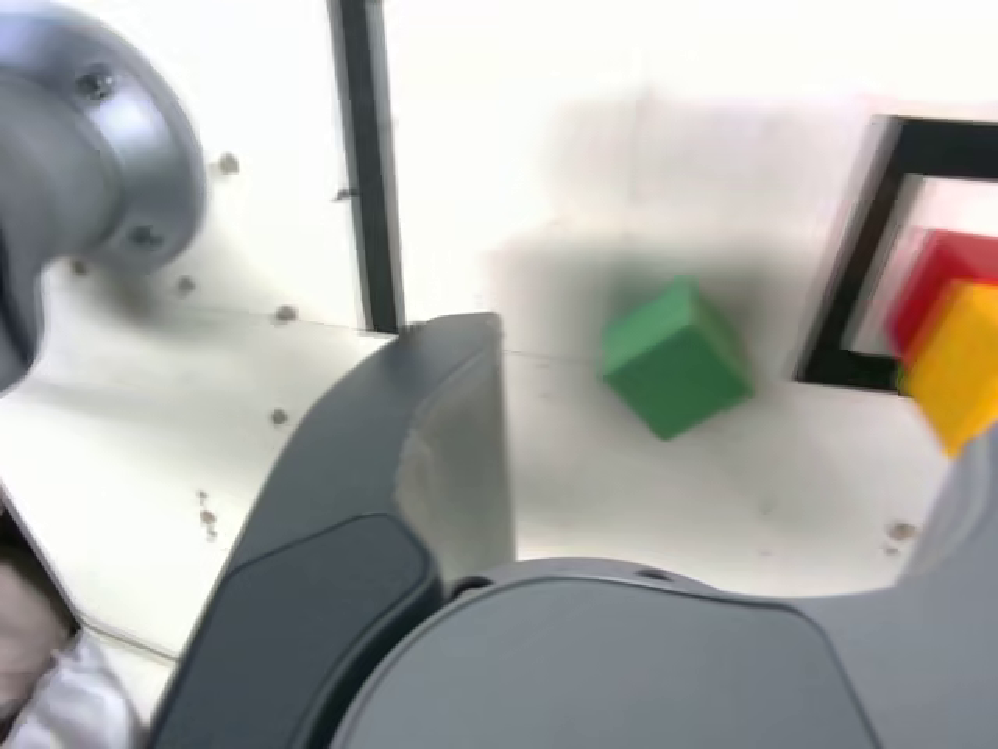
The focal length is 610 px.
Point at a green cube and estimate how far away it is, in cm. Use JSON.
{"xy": [674, 362], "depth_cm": 21.7}
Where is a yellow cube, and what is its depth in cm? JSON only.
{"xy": [951, 381], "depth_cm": 19.0}
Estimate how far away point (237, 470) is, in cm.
36.0
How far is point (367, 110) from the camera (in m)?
0.227
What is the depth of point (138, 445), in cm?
36.5
